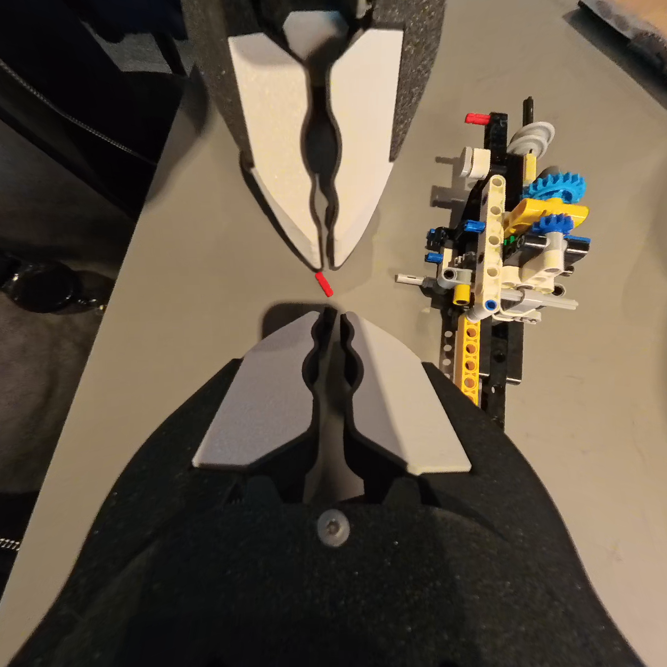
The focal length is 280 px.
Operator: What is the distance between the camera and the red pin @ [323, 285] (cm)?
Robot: 16.0 cm
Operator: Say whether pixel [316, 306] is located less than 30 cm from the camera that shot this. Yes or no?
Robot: yes
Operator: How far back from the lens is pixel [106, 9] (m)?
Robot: 0.195 m
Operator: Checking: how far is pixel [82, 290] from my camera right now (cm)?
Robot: 17.2 cm
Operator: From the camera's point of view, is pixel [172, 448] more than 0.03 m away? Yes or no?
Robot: yes
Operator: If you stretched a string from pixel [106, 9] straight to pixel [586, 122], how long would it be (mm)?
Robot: 341 mm
